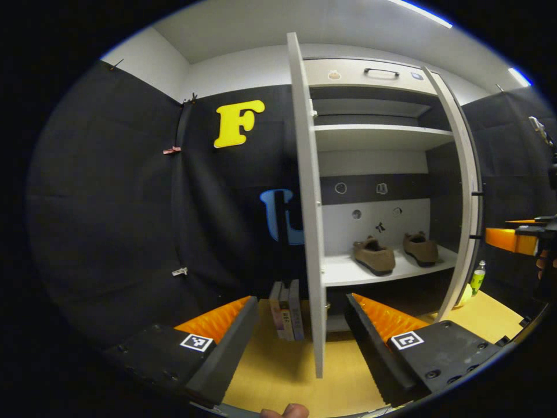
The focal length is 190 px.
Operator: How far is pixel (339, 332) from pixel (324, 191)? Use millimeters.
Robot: About 637 mm
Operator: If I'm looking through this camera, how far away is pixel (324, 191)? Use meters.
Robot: About 0.699 m
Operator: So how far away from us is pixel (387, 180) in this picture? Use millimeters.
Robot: About 641 mm
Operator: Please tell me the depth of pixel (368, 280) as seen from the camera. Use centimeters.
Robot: About 41.4 cm
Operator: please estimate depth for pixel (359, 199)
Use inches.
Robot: About 26.5 in
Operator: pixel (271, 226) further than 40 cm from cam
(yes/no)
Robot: Yes
